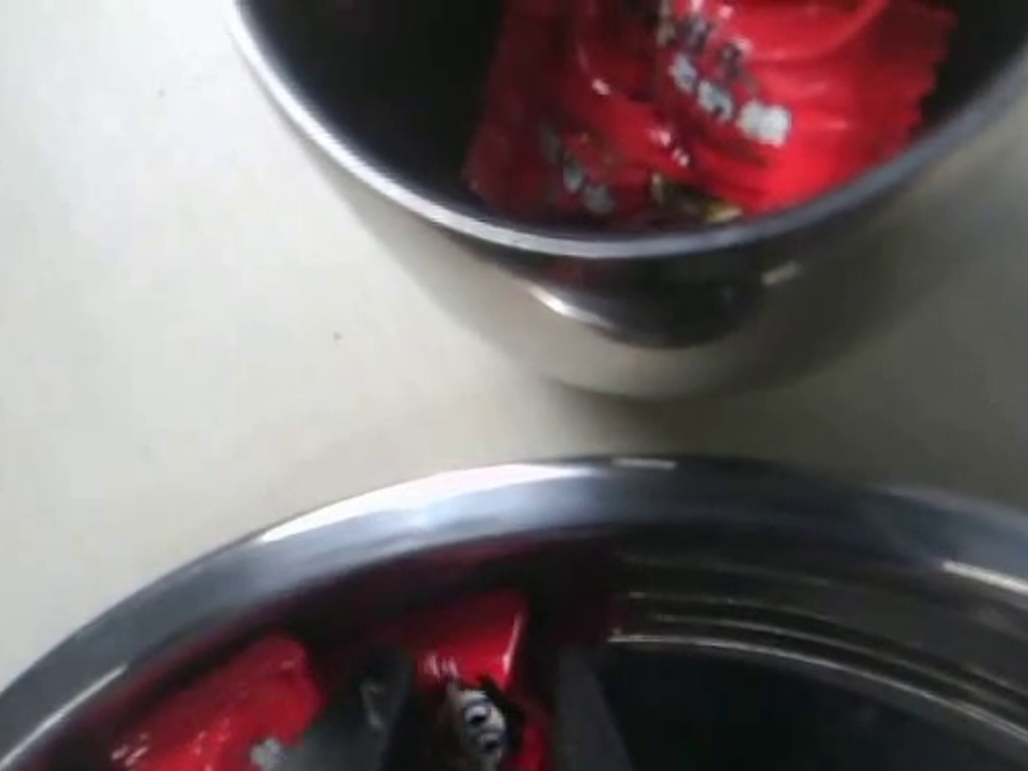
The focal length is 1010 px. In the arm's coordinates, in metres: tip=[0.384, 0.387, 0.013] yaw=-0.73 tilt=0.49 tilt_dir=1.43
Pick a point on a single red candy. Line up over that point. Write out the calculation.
Single red candy: pixel (482, 743)
Going straight down, the gripper lands at: (489, 722)
Gap right in the image ≈ 0.001 m
Gap up in the image ≈ 0.000 m
Image right, in the arm's axes = (cos(yaw), sin(yaw)) = (cos(-0.73), sin(-0.73)) = (0.745, -0.667)
Image up, in the arm's axes = (-sin(yaw), cos(yaw)) = (0.667, 0.745)
Move = gap right × image right + gap up × image up = 0.001 × (0.745, -0.667) + 0.000 × (0.667, 0.745) = (0.001, -0.001) m
New position = tip + move = (0.384, 0.387) + (0.001, -0.001) = (0.385, 0.386) m
Length of the move = √(0.001² + (-0.001)²) = 0.001 m
Lined up before moving (within 0.02 m)? 0.001 < 0.02, so yes
